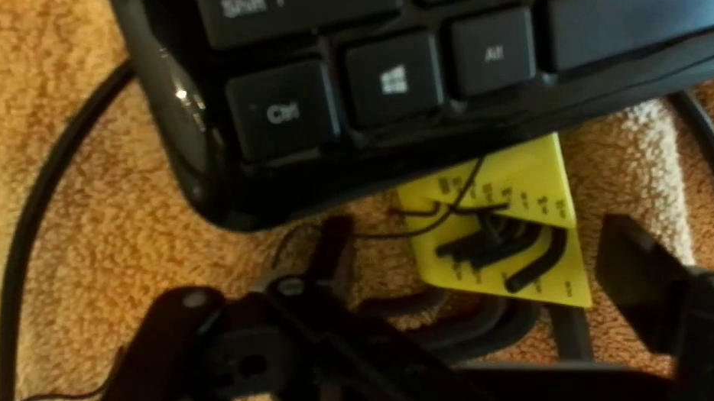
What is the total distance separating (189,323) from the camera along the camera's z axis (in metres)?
0.105

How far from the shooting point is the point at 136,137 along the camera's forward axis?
13.6cm

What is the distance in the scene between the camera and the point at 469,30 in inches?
4.69

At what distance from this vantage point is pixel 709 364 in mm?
87

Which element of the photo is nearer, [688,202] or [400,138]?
[400,138]

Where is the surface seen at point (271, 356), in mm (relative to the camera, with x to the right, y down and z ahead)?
(-17, 32, 116)

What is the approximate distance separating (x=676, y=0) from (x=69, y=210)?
0.503 ft

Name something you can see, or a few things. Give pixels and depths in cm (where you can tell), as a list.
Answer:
- black keyboard (440, 24): 11.9 cm
- thin wire (376, 235)
- yellow hex-key holder (525, 197): 15.1 cm
- curved black keys (539, 263): 15.7 cm

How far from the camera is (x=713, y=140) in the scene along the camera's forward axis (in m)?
0.177

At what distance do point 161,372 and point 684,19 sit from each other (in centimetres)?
14.0

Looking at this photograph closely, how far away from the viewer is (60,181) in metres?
0.131

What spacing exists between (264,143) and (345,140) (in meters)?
0.017

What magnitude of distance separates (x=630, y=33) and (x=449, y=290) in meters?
0.083

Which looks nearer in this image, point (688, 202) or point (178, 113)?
point (178, 113)

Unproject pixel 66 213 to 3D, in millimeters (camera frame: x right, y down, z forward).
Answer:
(-68, 3, 133)

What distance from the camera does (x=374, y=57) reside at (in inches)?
4.51

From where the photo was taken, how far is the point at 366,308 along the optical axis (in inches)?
6.30

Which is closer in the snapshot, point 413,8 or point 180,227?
point 413,8
